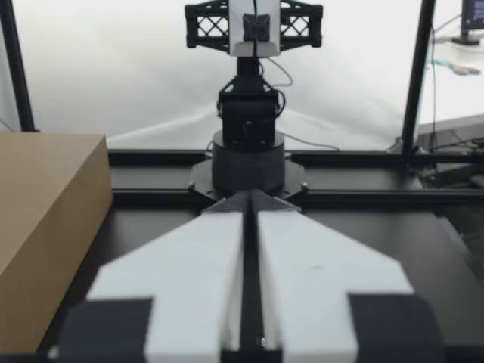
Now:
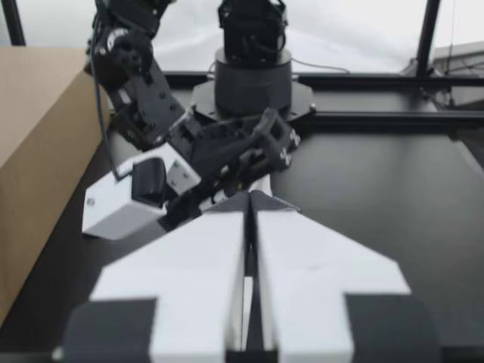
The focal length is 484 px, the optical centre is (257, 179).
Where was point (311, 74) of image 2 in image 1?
[303, 152]
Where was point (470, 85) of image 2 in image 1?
[453, 162]
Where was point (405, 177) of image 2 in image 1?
[394, 254]
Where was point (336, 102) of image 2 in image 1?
[327, 179]
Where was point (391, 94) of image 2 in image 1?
[379, 171]
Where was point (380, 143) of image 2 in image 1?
[369, 220]
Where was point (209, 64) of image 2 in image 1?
[207, 142]
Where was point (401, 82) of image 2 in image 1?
[389, 159]
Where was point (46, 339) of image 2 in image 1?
out of view
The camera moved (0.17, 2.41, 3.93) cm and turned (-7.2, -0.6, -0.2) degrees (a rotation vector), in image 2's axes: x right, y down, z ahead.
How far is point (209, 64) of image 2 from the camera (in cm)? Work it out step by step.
Match in image 1: (207, 142)
Lens distortion: small
Corrected for the turn = (207, 142) rotated by (7.2, 0.6, 0.2) degrees = (212, 80)
Shift in y = 80 - 64 = 16 px
Pixels from centre = 80 - 179 = -99 px
Depth = (focal length * move down - pixels from centre * move ahead) / shift = (484 * 2.41 - (-99) * 3.93) / 16 = (1166.44 - (-389.07)) / 16 = 1555.51 / 16 = 97.2 cm
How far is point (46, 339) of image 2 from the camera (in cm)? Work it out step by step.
Match in image 1: out of view, so can't triangulate
Depth by eye: about 42.5 cm
